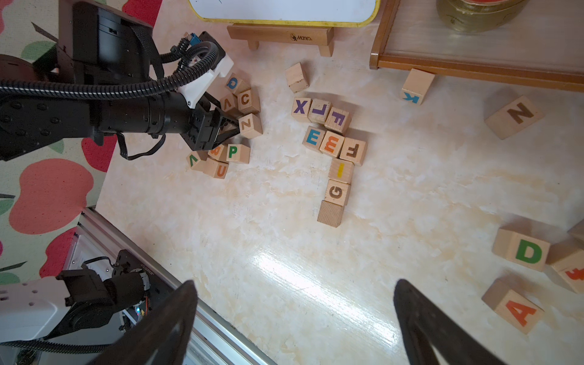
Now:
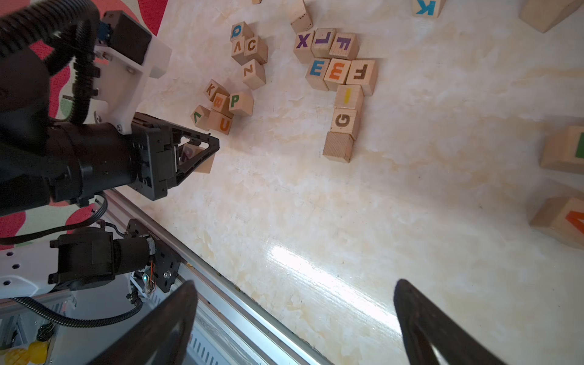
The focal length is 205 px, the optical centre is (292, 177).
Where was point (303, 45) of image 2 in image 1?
[300, 111]
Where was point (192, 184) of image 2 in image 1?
[187, 222]
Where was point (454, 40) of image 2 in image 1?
[433, 129]
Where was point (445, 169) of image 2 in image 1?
[420, 243]
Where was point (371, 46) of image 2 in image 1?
[362, 119]
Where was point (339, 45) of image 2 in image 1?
[334, 119]
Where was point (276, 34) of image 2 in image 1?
[273, 86]
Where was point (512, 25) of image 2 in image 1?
[478, 126]
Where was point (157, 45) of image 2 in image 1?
moved
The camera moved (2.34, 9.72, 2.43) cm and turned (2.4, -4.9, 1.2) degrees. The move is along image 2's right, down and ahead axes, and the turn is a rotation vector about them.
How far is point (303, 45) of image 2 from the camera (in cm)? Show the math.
In image 1: (300, 111)
Lens distortion: small, but non-square pixels can throw off triangulation
Depth: about 30.4 cm
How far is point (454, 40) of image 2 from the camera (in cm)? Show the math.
In image 1: (433, 129)
Lens distortion: small, but non-square pixels can throw off triangulation
Depth: about 24.2 cm
